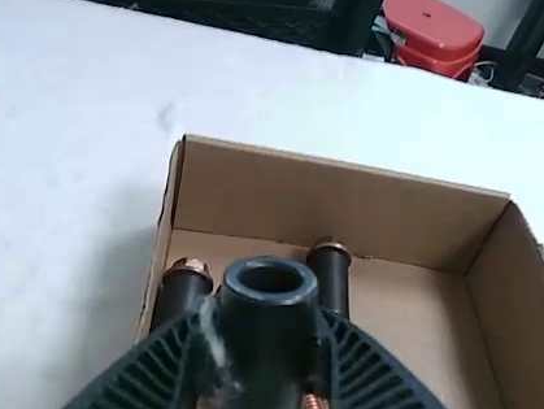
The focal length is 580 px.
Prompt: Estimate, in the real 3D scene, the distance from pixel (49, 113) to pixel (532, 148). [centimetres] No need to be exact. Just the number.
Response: 32

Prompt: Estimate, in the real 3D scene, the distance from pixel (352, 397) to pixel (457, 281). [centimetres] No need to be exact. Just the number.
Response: 21

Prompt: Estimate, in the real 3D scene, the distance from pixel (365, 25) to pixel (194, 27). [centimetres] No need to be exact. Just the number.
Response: 33

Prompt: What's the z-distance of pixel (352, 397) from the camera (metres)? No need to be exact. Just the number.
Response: 0.10

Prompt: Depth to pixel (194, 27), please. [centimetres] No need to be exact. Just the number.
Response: 45

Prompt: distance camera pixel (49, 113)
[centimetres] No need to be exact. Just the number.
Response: 33

